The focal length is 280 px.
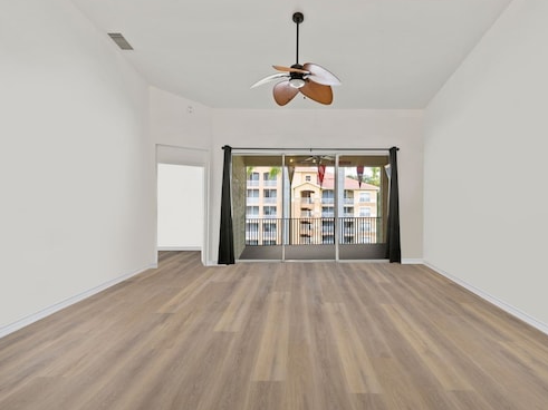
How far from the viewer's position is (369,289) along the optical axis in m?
3.48

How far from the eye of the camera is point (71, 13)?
3043 millimetres

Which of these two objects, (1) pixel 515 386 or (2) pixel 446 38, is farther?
(2) pixel 446 38

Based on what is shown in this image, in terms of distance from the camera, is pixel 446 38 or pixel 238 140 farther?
pixel 238 140

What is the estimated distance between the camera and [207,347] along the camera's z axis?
2147mm

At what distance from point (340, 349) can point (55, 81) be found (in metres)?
3.50

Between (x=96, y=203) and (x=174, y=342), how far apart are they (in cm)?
209

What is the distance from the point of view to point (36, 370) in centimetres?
196

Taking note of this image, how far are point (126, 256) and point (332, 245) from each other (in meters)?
4.37

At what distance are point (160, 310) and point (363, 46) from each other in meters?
3.72

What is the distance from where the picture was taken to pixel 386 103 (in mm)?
4752

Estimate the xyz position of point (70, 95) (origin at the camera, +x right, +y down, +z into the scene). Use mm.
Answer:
(-2034, -1120, 3074)

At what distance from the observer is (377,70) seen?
12.3 feet

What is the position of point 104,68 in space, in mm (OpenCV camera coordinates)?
(-2007, -1649, 3592)

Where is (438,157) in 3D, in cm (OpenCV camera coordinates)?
(267, -77, 423)

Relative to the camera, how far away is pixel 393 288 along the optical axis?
350 centimetres

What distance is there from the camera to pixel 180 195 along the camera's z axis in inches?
274

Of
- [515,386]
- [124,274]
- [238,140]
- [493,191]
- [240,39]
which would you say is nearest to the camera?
[515,386]

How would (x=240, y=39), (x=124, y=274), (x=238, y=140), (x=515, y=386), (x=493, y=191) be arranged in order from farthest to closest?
(x=238, y=140) > (x=124, y=274) > (x=240, y=39) > (x=493, y=191) > (x=515, y=386)

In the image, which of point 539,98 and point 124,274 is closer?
point 539,98

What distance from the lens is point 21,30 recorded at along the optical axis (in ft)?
8.37

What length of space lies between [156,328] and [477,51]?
453 centimetres

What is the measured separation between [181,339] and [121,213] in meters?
2.31
